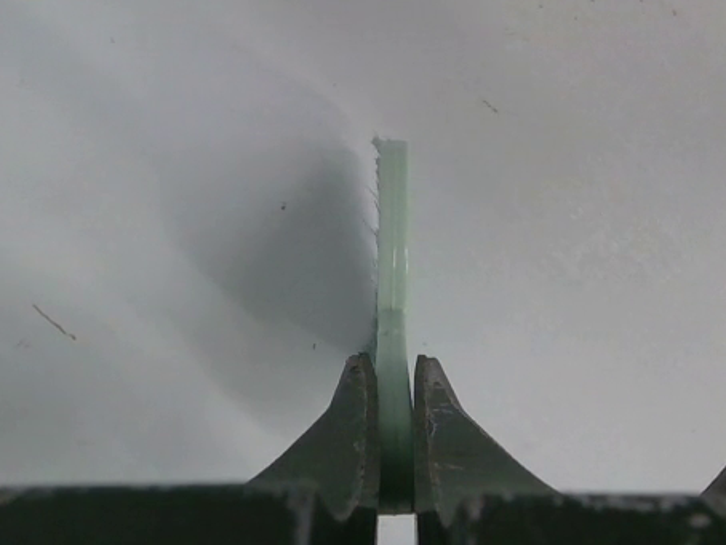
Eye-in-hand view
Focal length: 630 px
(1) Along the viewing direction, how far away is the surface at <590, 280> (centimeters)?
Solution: 32.6 cm
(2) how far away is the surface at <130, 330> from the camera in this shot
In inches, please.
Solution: 12.2 in
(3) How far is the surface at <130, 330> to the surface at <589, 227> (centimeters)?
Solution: 23.9 cm
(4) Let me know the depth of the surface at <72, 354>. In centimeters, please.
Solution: 30.8 cm
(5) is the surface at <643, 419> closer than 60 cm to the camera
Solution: yep
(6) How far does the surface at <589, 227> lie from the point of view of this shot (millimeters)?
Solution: 325 mm
